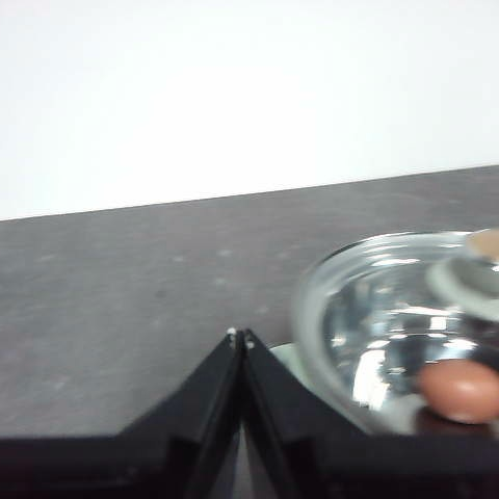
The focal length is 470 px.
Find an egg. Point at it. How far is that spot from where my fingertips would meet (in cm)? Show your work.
Where the fingertips would meet: at (240, 345), depth ≈ 13.3 cm
Egg: at (463, 390), depth ≈ 32.5 cm
Ahead = object depth − fingertip depth = 32.5 − 13.3 = 19.2 cm
Right of the fingertips ≈ 15.2 cm
Down from the fingertips ≈ 6.9 cm
Straight-line distance = √(ahead² + right² + down²) = √(19.2² + 15.2² + 6.9²) = 25.4 cm
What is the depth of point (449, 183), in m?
0.77
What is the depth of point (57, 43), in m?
0.67
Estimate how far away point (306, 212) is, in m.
0.72
